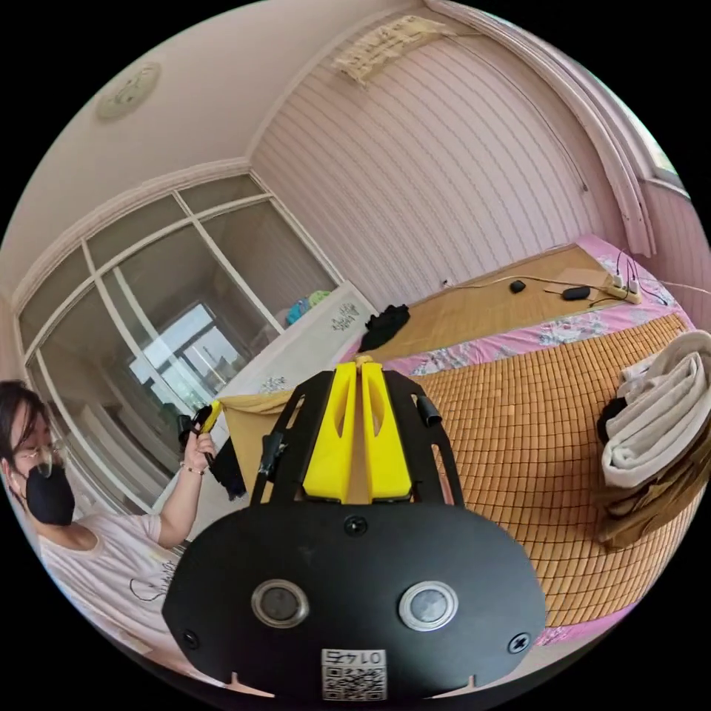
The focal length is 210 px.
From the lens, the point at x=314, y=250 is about one hundred ninety centimetres away.
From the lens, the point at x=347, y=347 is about one hundred eighty-nine centimetres away.
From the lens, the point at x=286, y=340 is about one hundred fifty-nine centimetres away.
